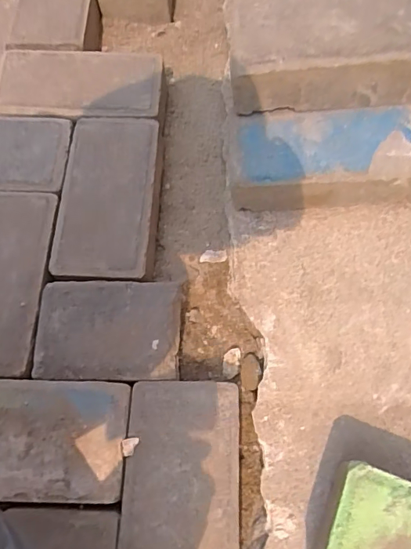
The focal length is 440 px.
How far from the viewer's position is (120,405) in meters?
0.428

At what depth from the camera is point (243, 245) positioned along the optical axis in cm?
50.3

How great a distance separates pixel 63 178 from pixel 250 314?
0.271m

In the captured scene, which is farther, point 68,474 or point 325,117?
point 325,117

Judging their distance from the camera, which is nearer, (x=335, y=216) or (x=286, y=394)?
(x=286, y=394)

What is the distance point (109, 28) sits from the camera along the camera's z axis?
0.701 meters

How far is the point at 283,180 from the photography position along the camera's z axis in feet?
1.503

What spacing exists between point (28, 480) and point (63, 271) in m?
0.204

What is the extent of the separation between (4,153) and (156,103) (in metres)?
0.197

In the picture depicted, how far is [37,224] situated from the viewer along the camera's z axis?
50.3 centimetres

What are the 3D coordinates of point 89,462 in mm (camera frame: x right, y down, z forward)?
(-105, 170, 408)

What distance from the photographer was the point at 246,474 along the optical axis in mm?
453

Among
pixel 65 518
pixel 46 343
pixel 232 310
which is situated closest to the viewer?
pixel 65 518

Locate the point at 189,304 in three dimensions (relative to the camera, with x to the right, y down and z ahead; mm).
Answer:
(-18, 35, 520)

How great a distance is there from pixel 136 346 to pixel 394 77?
0.376 meters

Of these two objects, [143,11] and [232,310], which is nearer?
[232,310]

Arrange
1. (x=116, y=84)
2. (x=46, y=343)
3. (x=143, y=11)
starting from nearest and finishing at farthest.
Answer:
(x=46, y=343)
(x=116, y=84)
(x=143, y=11)

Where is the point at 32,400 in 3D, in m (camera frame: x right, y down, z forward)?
(-0.164, 0.120, 0.430)

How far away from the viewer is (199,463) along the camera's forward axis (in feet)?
1.337

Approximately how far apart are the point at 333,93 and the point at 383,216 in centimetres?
14.6

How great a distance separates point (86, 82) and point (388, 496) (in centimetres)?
56.5

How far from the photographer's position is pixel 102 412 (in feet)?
1.396

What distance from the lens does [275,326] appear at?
0.463 m
